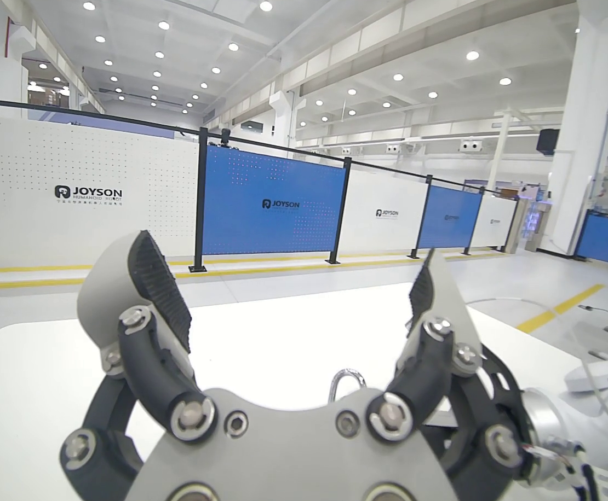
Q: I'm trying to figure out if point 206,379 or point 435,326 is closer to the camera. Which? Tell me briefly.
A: Of point 206,379 and point 435,326, the one in front from the camera's view is point 435,326.
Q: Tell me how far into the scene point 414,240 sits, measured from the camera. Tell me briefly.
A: Point 414,240 has a depth from the camera of 3.65 m.
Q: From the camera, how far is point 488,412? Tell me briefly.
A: From the lens, point 488,412 is about 0.09 m away.
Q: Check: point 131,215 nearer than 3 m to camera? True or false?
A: true
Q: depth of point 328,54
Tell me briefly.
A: Relative to the camera, point 328,54 sits at a depth of 5.73 m.
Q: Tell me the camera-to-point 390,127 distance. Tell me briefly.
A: Along the camera's viewing axis, point 390,127 is 7.96 m out.
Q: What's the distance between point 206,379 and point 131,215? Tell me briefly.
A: The 3D distance between point 206,379 and point 131,215 comes to 1.95 m.
